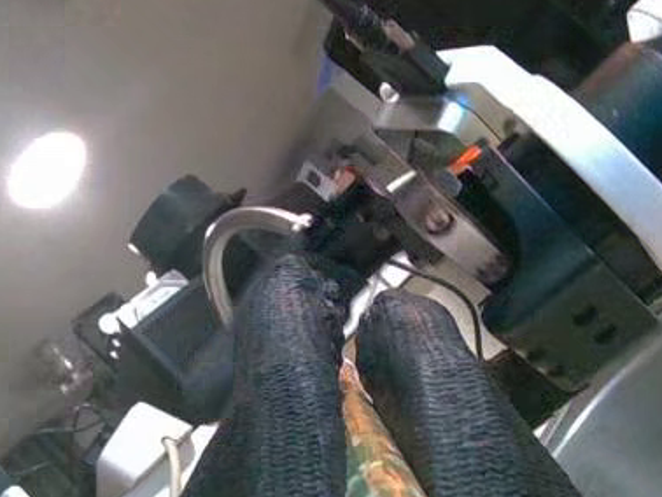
Operator: The surface at (613, 324) and the surface at (211, 469): which one is nearer to the camera?
Options: the surface at (211, 469) | the surface at (613, 324)
Robot: the surface at (211, 469)
Operator: The surface at (211, 469) and the surface at (349, 468): distance?
Robot: 1.3 centimetres
Operator: The surface at (613, 324) and the surface at (510, 261): distance?
Robot: 2.7 centimetres
Operator: From the surface at (512, 226), how far is the surface at (657, 83)?
Options: 4.5 centimetres | 6.9 centimetres | 16.5 centimetres | 10.7 centimetres
Robot: 4.5 centimetres
Operator: Is the distance from the camera to the surface at (349, 468) greater than the distance to the surface at (582, 265)?
Options: Yes | No
Robot: No
Operator: distance camera the surface at (512, 226)
Options: 63.2 centimetres | 7.9 centimetres | 31.6 centimetres | 15.8 centimetres
Robot: 15.8 centimetres
